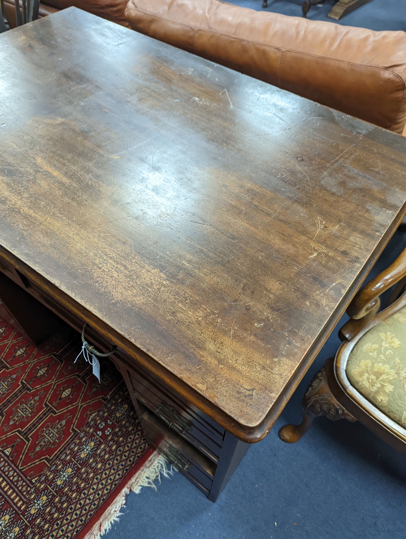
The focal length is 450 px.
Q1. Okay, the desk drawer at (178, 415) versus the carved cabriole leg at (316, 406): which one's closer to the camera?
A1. Looks like the desk drawer.

